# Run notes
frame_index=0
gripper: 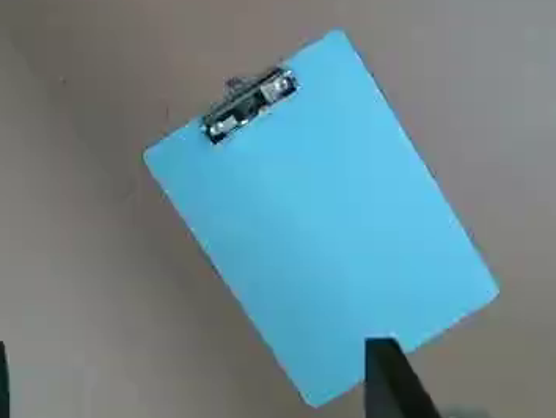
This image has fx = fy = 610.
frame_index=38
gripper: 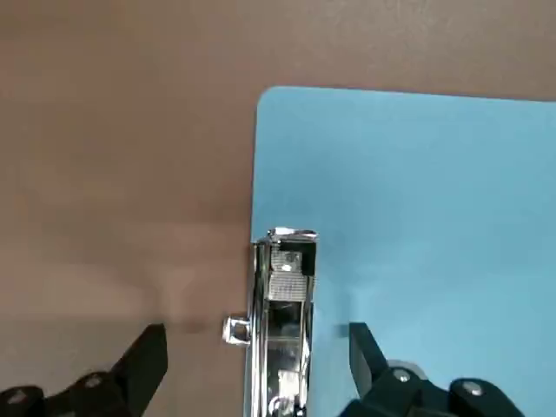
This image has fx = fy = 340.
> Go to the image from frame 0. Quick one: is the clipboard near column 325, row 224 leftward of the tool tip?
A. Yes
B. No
B
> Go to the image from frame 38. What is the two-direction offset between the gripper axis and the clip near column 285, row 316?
Right by 1.1 cm, then up by 0.9 cm
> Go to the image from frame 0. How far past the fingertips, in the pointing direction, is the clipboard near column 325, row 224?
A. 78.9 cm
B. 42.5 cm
B
